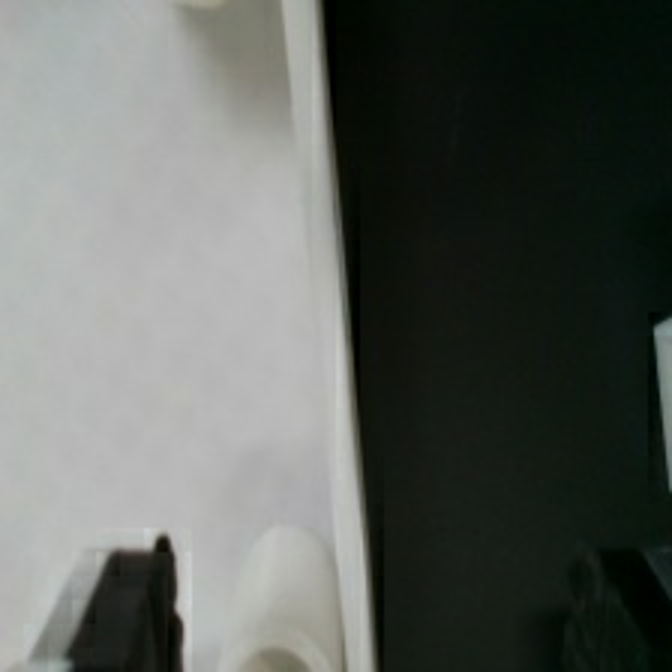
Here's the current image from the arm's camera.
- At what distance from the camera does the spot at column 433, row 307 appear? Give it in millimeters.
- 133 mm
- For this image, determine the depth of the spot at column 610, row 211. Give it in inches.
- 5.1 in
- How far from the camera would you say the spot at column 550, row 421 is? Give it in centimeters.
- 13.9 cm
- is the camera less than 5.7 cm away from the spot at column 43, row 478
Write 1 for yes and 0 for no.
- 0
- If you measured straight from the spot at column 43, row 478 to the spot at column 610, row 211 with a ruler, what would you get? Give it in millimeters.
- 167 mm
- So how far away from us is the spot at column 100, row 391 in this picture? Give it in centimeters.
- 13.7 cm
